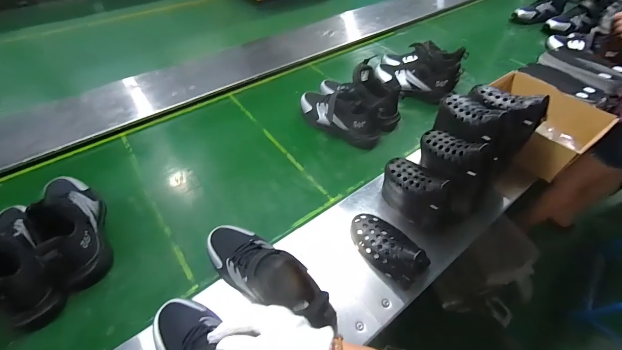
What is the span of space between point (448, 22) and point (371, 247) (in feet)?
4.17

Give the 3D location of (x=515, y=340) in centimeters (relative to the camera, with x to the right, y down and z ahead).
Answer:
(74.5, 60.4, 105.7)

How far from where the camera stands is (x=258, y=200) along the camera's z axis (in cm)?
68.9

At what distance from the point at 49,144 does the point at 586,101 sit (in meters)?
1.55

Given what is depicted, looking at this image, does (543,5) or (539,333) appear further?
(543,5)

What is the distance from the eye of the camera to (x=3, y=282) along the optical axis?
1.471ft

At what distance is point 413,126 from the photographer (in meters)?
0.85

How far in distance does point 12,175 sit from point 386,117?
95.1 cm

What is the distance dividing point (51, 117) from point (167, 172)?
0.56 m

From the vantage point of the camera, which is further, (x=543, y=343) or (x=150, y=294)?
(x=543, y=343)

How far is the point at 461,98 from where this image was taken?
59.1 centimetres

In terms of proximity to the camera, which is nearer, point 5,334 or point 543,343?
point 5,334

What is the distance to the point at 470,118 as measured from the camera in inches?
21.72

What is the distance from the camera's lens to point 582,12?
1210 mm

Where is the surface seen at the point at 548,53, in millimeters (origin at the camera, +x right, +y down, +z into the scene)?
(734, -374, 896)

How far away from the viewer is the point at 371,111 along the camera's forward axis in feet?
2.40

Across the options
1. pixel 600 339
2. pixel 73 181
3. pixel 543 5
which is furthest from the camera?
pixel 543 5

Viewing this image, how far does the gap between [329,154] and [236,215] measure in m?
0.29

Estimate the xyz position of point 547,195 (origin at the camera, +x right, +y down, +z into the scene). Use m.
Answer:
(0.926, 0.081, 1.135)

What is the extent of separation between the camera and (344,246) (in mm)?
598

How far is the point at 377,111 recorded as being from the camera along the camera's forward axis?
731mm

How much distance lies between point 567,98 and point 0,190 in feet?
4.67

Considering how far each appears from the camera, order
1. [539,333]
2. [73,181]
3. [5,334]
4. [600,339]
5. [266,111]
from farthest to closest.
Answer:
[539,333] > [600,339] > [266,111] > [73,181] > [5,334]
